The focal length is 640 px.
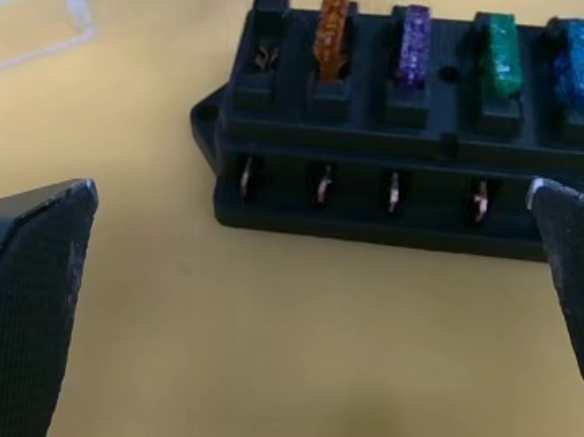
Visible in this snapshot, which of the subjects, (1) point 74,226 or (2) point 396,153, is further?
(2) point 396,153

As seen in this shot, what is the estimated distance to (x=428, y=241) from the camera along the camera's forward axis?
145 millimetres

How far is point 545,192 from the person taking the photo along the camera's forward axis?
10.4 centimetres

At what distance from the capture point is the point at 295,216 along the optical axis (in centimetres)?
14.3

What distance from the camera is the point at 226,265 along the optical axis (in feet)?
0.47

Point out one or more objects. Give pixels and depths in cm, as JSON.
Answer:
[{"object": "fuse box", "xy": [448, 127], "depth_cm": 13.2}]

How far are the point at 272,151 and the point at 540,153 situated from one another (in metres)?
0.05

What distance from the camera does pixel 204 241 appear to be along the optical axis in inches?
5.70

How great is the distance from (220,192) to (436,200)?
4.8cm

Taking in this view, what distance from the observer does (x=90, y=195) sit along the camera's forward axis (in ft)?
0.33

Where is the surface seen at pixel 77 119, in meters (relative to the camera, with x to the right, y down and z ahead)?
(-0.055, -0.025, 0.161)

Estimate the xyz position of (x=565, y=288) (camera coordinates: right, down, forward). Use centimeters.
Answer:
(3.9, 1.0, 9.6)

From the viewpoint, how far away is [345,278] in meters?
0.14

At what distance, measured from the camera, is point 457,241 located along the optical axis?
0.474ft

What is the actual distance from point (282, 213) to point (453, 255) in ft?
0.13

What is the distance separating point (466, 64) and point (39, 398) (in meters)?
0.11

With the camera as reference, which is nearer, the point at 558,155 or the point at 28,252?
the point at 28,252

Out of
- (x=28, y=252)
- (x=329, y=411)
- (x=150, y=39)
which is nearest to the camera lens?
(x=28, y=252)
